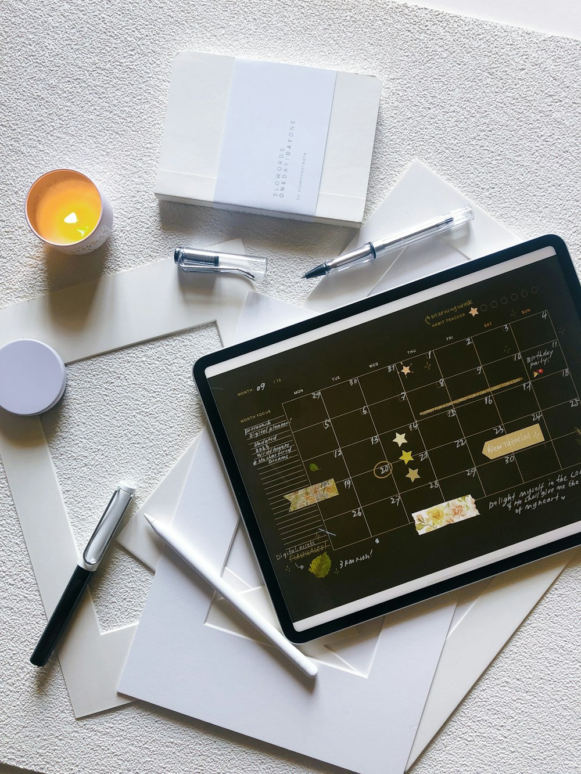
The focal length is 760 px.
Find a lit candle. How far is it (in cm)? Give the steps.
Position in the image: (68, 211)
Opposite edges: (33, 183), (104, 241)
Span in the image = √((104 − 33)² + (241 − 183)²) = 92 px
Physical span ≈ 6.3 cm
Depth = focal length × physical span ÷ span in the image = 760 × 6.3 ÷ 92 = 52.0 cm
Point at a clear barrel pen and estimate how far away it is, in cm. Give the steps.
Position in the image: (393, 242)
Opposite edges: (303, 276), (473, 213)
Span in the image = √((473 − 303)² + (276 − 213)²) = 181 px
Physical span ≈ 12.7 cm
Depth = focal length × physical span ÷ span in the image = 760 × 12.7 ÷ 181 = 53.3 cm
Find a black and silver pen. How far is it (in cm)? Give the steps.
Position in the image: (83, 571)
Opposite edges: (36, 666), (129, 485)
Span in the image = √((129 − 36)² + (666 − 485)²) = 203 px
Physical span ≈ 14.3 cm
Depth = focal length × physical span ÷ span in the image = 760 × 14.3 ÷ 203 = 53.5 cm
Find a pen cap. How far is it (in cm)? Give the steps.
Position in the image: (220, 262)
Opposite edges: (174, 256), (266, 267)
Span in the image = √((266 − 174)² + (267 − 256)²) = 93 px
Physical span ≈ 6.5 cm
Depth = focal length × physical span ÷ span in the image = 760 × 6.5 ÷ 93 = 53.1 cm
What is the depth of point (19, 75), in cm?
56.0
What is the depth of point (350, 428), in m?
0.53
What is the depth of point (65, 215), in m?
0.53
